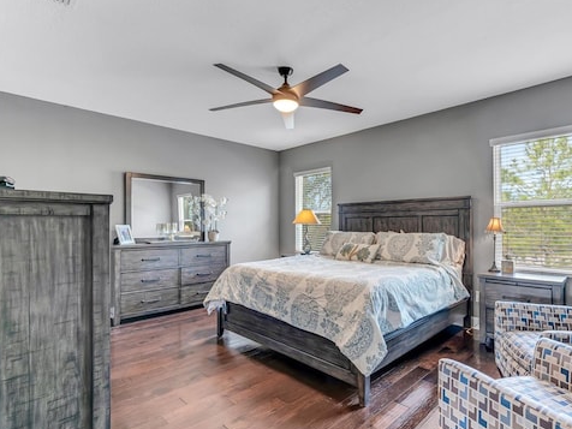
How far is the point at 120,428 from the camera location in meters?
2.15

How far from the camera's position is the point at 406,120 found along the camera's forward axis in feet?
14.4

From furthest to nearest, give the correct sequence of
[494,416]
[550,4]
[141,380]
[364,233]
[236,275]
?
[364,233]
[236,275]
[141,380]
[550,4]
[494,416]

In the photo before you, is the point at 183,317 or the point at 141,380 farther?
the point at 183,317

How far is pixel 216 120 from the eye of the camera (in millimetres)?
4695

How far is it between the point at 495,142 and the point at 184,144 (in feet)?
13.8

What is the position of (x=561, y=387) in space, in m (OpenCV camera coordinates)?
(1.26, 0.79, 1.39)

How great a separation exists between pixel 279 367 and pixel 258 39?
2660mm

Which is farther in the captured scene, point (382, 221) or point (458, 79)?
point (382, 221)

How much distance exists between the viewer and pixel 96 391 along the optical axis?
1388mm

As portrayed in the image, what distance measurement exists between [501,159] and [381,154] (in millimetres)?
1612

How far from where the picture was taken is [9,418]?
1.27 meters

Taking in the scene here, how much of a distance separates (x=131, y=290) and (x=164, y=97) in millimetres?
2355

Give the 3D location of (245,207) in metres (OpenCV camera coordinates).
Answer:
(-0.67, -0.12, 5.99)

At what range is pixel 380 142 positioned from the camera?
475 centimetres

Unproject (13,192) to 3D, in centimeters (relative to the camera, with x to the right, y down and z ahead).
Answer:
(-93, -7, 128)

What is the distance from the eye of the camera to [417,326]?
2831 mm

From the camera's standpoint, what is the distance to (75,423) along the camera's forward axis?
1380mm

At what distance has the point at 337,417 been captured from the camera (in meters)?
2.11

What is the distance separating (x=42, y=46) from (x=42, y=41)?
0.31 feet

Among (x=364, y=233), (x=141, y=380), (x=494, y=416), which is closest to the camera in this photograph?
(x=494, y=416)

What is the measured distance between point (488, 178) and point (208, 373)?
11.3 ft

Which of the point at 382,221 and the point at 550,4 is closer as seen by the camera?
the point at 550,4
